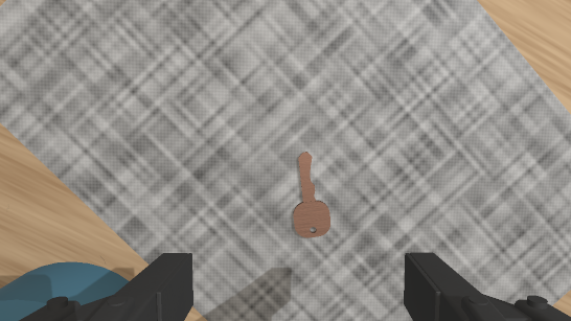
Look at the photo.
### Checking: how far is the key near (310, 206) from my camera right now in inches?
9.0 inches

### How far off is the spot at pixel (181, 86) from whoever took this picture in inches?
8.8 inches

### Quick one: depth of the spot at pixel (336, 183) in inches?
9.1 inches

